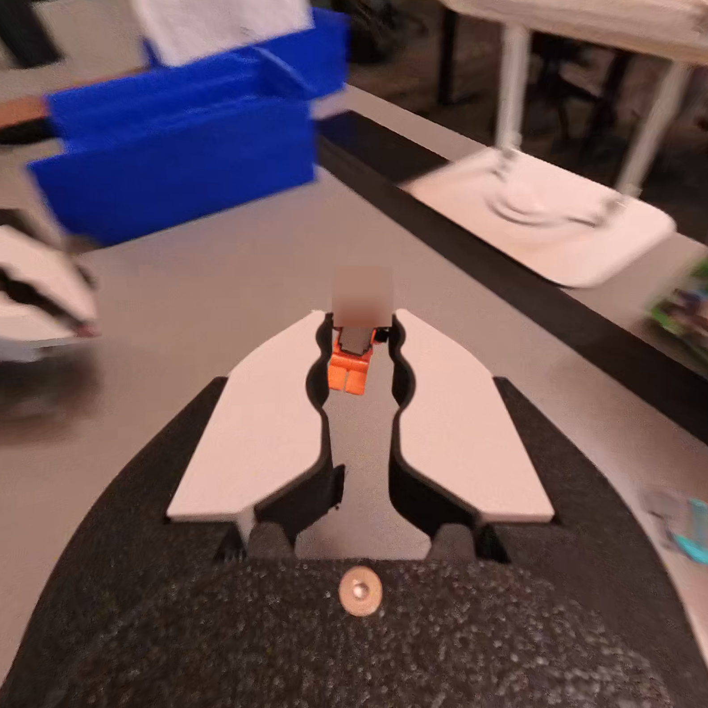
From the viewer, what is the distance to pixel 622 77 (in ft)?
4.64

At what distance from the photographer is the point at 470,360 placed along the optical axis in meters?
0.10

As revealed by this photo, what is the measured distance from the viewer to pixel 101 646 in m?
0.05

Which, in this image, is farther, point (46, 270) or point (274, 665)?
point (46, 270)

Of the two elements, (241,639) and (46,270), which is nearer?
(241,639)

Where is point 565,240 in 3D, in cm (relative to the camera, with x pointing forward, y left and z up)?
(33.8, -20.4, 11.1)

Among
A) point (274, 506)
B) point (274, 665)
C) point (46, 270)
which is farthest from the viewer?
point (46, 270)

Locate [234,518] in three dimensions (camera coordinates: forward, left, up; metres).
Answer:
(0.064, 0.021, -0.028)

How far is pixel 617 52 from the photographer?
1.36 meters

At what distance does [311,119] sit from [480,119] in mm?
2241

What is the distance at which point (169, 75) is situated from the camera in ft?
1.52

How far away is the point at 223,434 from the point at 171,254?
1.220 ft

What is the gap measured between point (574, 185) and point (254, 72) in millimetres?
456

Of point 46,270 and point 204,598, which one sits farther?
point 46,270

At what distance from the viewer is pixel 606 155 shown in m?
1.72

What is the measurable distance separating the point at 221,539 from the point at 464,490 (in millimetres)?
43

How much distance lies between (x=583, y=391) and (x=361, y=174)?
0.36 m

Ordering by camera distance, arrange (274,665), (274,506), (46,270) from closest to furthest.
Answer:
(274,665)
(274,506)
(46,270)

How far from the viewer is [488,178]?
0.41 metres

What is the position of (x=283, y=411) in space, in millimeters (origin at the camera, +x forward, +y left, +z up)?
(85, 16, -13)

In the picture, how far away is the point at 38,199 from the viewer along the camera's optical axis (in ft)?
1.61

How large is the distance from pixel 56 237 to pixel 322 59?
484 millimetres

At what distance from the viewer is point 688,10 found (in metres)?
0.19
